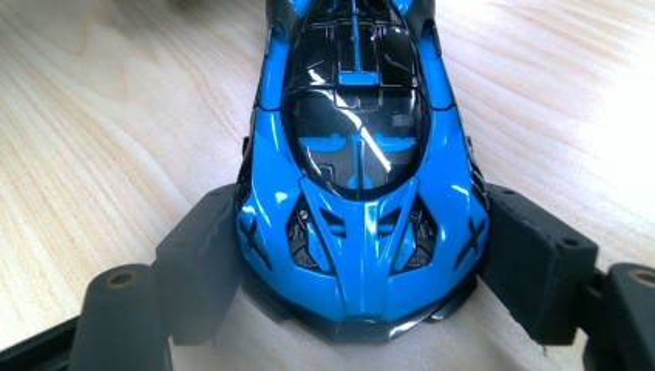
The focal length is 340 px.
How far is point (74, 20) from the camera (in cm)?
16.7
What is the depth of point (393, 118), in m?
0.079
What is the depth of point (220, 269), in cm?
7.3
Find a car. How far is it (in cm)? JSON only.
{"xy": [362, 203], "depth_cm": 7.3}
